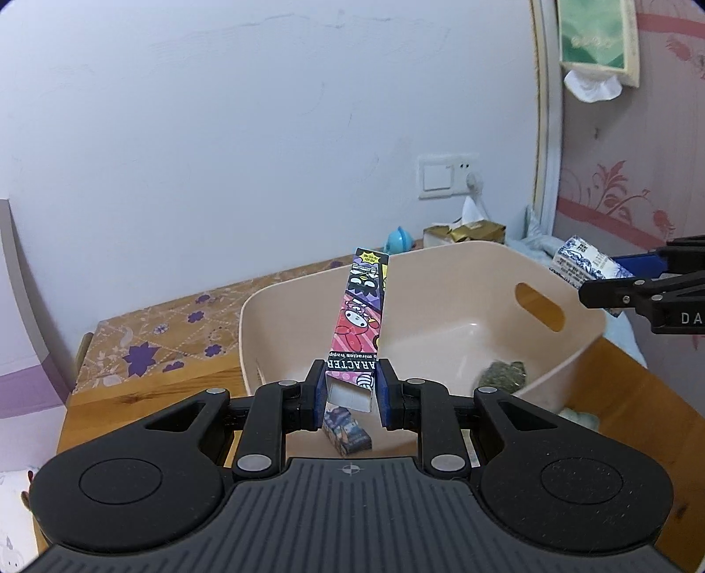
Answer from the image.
Question: At what distance from the camera does pixel 124,450 appear? Round it. Don't use digits.
Answer: Six centimetres

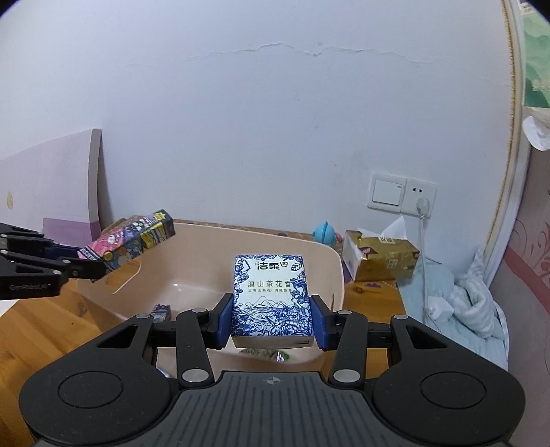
Question: At what distance from the camera does pixel 252,274 appear? Round it. Don't use digits.
Answer: Fifteen centimetres

